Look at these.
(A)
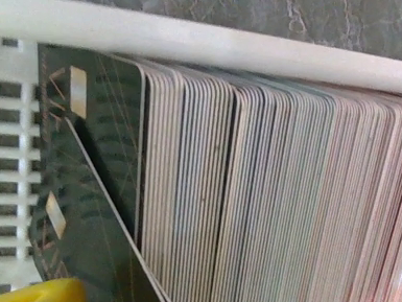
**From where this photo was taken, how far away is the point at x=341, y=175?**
around 9.5 cm

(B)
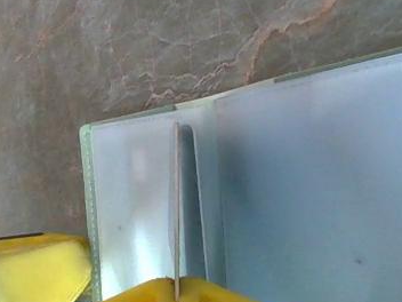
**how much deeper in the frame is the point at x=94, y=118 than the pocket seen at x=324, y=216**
around 10.2 cm

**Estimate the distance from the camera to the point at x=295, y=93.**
around 10.0 cm

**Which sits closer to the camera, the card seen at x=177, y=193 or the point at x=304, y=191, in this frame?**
the point at x=304, y=191

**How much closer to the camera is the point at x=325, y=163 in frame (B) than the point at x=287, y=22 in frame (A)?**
4.2 cm

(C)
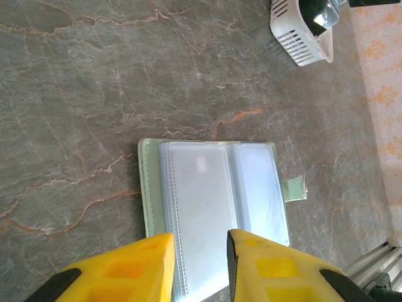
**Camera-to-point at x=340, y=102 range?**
around 46.6 cm

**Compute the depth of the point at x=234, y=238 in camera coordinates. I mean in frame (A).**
around 9.1 cm

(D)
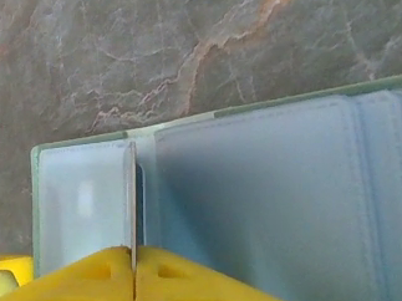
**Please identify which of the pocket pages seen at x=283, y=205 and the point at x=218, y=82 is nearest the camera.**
the pocket pages seen at x=283, y=205

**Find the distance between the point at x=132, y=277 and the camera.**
around 8.0 cm

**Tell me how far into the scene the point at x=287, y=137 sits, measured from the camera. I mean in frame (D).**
around 9.2 cm

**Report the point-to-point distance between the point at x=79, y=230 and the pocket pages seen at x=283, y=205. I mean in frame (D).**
around 8.0 cm

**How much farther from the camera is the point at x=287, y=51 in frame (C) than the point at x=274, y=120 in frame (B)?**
22.2 cm

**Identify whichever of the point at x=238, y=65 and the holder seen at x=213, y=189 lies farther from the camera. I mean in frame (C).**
the point at x=238, y=65

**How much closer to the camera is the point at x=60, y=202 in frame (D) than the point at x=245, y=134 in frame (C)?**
6.9 cm

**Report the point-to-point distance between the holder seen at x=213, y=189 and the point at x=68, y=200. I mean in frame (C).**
around 9.0 cm

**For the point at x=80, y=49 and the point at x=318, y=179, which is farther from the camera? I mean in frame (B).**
the point at x=80, y=49

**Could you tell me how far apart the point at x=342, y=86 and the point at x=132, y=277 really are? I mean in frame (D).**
around 5.2 cm

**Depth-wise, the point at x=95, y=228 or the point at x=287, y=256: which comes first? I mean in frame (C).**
the point at x=287, y=256

